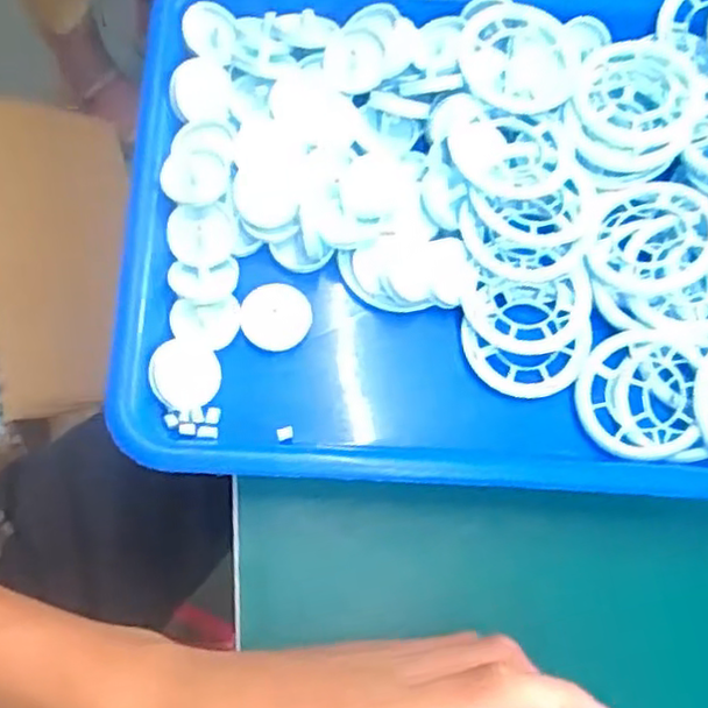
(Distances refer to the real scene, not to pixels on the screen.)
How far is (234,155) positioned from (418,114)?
9.0 centimetres

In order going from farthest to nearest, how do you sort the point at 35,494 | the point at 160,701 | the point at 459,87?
the point at 35,494 > the point at 459,87 > the point at 160,701

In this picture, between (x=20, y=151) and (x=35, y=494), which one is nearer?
(x=35, y=494)

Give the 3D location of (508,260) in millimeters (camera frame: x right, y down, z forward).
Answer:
(69, -41, 375)

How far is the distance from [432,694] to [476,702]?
0.58 inches

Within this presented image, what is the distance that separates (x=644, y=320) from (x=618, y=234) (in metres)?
0.04

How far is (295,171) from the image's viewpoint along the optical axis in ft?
1.26

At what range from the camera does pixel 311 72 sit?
40.2 cm

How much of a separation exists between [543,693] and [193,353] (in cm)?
20.2

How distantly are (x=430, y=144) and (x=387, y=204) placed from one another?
0.04 meters

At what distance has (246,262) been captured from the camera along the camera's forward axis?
379 mm

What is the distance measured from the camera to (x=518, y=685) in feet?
0.84

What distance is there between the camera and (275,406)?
35.7 cm

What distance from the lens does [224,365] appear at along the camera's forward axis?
0.36 m

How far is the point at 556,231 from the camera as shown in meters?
0.38

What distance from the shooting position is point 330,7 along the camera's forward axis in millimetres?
420

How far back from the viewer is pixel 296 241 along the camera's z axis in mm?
378

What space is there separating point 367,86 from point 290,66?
3.8 cm

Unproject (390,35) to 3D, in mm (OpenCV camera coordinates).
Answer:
(17, -151, 411)

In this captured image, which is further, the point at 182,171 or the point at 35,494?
the point at 35,494

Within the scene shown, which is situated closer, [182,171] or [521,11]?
[182,171]

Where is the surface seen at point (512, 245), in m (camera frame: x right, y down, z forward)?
(0.071, -0.048, 0.376)

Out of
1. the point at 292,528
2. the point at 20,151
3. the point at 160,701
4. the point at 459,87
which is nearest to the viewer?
the point at 160,701
